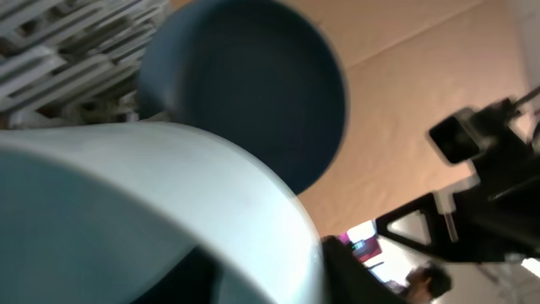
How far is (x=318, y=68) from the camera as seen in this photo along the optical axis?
9.90 inches

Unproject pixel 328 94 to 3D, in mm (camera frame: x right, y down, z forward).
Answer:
(53, -55, 259)

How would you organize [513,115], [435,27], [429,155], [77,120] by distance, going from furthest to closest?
[429,155]
[435,27]
[77,120]
[513,115]

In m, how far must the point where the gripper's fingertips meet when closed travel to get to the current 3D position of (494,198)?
0.205

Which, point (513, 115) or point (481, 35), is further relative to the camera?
point (481, 35)

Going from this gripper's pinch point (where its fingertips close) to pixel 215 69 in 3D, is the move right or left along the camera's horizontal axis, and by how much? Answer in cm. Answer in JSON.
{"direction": "left", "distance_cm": 5.7}

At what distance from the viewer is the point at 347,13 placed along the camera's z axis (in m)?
0.651

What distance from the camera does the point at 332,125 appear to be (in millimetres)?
266

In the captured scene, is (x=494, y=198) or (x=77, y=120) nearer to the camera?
(x=494, y=198)

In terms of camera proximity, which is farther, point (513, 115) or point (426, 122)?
point (426, 122)

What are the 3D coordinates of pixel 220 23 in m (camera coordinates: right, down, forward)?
(-0.047, -0.119, 0.251)

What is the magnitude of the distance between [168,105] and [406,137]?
25.16 inches

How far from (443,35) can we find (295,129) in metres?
0.618

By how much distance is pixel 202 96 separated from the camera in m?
0.291

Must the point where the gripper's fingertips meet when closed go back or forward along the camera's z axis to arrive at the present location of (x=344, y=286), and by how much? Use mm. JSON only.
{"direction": "back", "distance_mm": 27}

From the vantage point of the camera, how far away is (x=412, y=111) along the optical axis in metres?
0.706

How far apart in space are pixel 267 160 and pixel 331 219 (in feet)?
1.777

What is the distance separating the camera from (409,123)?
2.339 ft

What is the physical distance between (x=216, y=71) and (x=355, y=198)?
60.4 cm

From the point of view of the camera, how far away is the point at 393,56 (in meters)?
0.680

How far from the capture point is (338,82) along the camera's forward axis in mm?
243

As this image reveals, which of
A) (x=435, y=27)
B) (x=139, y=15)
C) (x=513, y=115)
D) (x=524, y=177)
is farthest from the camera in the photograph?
(x=435, y=27)

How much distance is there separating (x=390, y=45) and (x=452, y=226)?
553 mm

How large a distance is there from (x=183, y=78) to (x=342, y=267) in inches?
9.97

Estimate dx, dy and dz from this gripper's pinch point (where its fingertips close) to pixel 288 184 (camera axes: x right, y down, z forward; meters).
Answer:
(0.019, 0.000, 0.193)

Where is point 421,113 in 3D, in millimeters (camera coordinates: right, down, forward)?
(388, -101, 708)

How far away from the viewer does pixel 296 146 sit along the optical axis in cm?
28.8
